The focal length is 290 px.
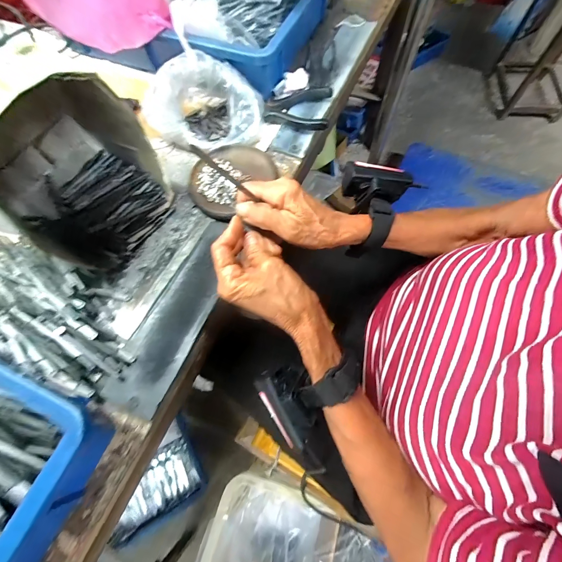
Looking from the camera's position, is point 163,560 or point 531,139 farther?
point 531,139

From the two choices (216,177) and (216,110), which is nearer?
(216,177)

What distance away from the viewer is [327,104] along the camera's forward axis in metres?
0.425

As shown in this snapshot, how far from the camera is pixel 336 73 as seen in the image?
445 millimetres

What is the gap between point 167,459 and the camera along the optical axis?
76.3 centimetres

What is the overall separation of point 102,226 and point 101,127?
0.109 m

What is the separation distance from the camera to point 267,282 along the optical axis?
0.765 feet

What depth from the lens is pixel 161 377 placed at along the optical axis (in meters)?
0.279

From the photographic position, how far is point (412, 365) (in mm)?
276

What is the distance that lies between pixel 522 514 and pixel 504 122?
1.618 metres

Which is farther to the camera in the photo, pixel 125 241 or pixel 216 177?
pixel 216 177

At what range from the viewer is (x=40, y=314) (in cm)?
28.7

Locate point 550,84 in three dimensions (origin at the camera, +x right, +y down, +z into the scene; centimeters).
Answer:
(115.5, -84.0, 123.0)

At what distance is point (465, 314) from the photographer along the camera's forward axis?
259 mm

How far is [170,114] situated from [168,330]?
0.940ft

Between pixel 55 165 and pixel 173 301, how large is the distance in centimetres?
20.7

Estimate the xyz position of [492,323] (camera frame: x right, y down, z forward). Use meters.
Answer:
(0.168, 0.034, 0.229)

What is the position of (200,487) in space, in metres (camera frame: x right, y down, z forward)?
(-0.206, 0.531, 0.741)

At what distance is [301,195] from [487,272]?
0.178 m

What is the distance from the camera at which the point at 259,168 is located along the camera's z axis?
391mm

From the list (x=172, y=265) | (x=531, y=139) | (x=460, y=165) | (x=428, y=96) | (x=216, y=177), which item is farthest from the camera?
(x=428, y=96)

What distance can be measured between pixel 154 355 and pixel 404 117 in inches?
56.69

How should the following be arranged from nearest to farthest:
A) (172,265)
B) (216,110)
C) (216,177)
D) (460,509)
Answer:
(460,509)
(172,265)
(216,177)
(216,110)
